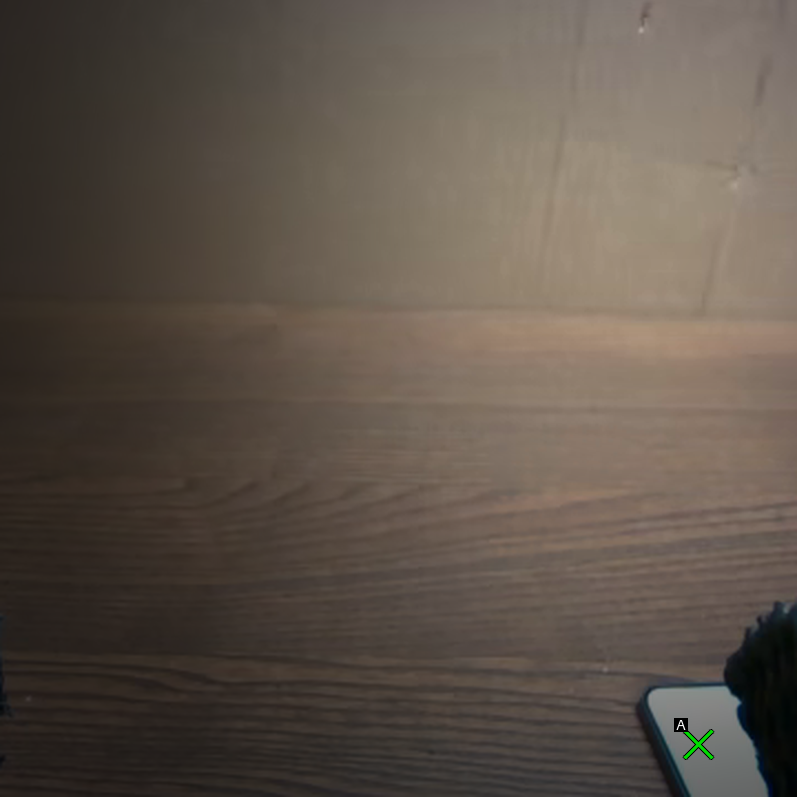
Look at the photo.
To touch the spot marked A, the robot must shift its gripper 128 mm to the right, 155 mm down and 108 mm forward.
